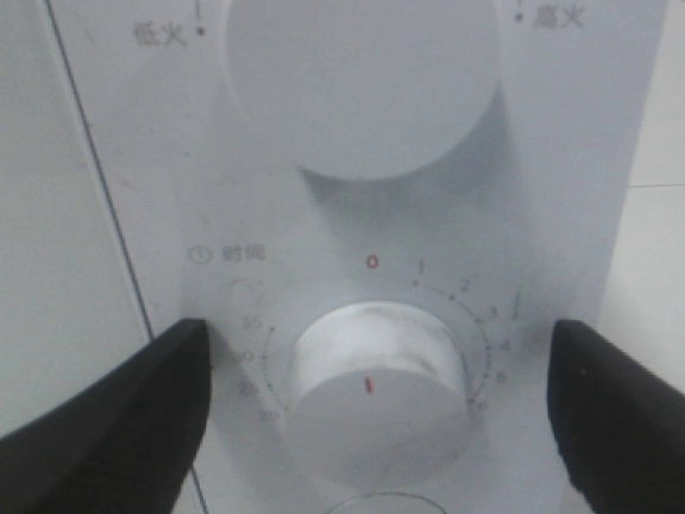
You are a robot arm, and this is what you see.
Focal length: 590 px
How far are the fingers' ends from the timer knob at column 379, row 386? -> 0.011 metres.
